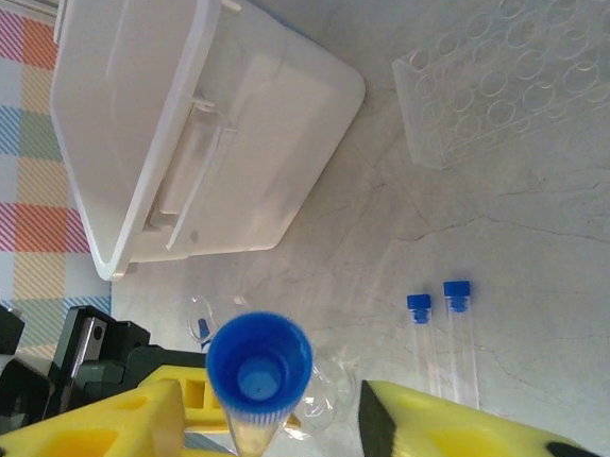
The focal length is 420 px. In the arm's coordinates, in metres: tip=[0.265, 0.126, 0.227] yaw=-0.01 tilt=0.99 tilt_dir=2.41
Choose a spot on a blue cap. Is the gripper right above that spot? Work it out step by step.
Blue cap: pixel (259, 359)
Where the gripper would land: (564, 335)
Gap right in the image ≈ 0.022 m (measured in the arm's xy plane; from this camera angle, the point appears left of the landing spot)
Gap up in the image ≈ 0.013 m (measured in the arm's xy plane; from this camera angle, the point appears below the landing spot)
Image right, in the arm's axes = (cos(yaw), sin(yaw)) = (cos(-0.01), sin(-0.01)) = (1.000, -0.010)
Image up, in the arm's axes = (-sin(yaw), cos(yaw)) = (0.010, 1.000)
Move = gap right × image right + gap up × image up = 0.022 × (1.000, -0.010) + 0.013 × (0.010, 1.000) = (0.022, 0.013) m
New position = tip + move = (0.265, 0.126) + (0.022, 0.013) = (0.287, 0.139) m
Length of the move = √(0.022² + 0.013²) = 0.026 m
Lined up (within 0.02 m)? 0.026 ≥ 0.02, so no
